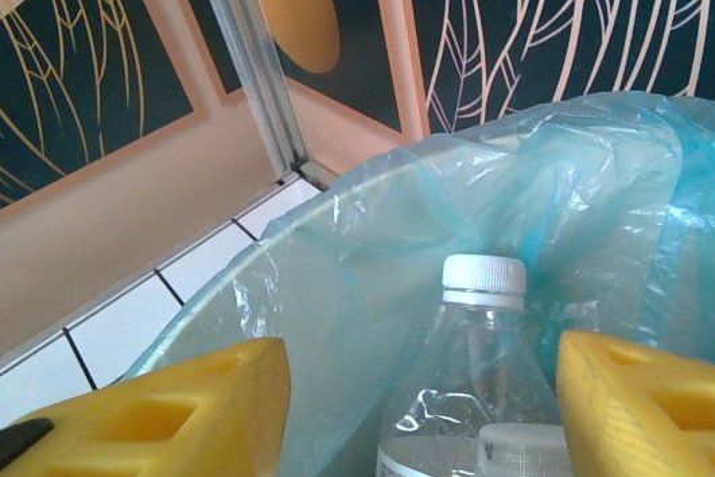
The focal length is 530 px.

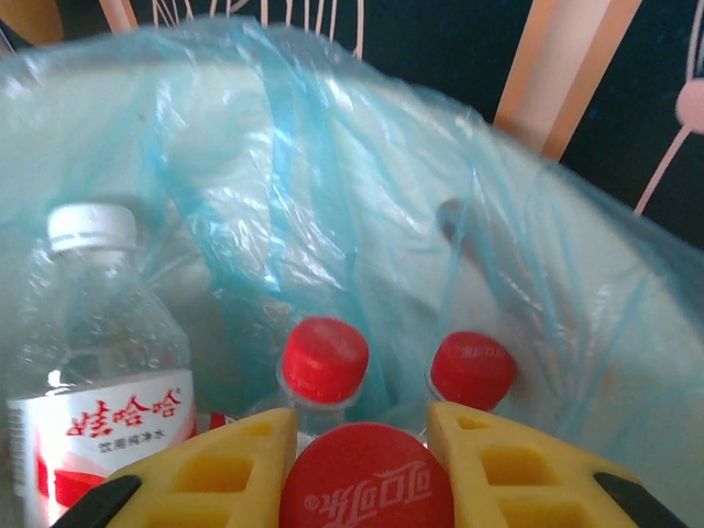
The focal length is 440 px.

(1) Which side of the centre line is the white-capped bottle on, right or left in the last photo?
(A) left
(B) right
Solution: A
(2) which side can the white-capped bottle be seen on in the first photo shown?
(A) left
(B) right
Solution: B
